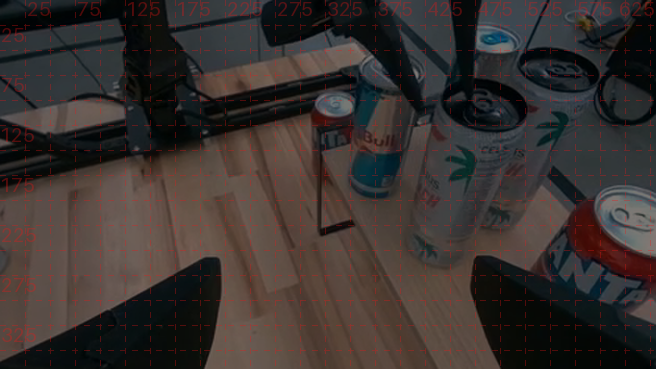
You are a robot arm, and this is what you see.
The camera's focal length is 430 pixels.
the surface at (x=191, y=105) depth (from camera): 70 cm.
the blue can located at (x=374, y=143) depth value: 37 cm.
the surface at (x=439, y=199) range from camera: 32 cm.
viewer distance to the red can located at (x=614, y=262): 25 cm.
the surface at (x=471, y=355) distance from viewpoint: 32 cm.
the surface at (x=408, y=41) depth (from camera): 252 cm.
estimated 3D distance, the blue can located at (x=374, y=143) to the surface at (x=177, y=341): 31 cm.
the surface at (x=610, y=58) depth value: 219 cm.
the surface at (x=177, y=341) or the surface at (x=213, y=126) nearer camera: The surface at (x=177, y=341).
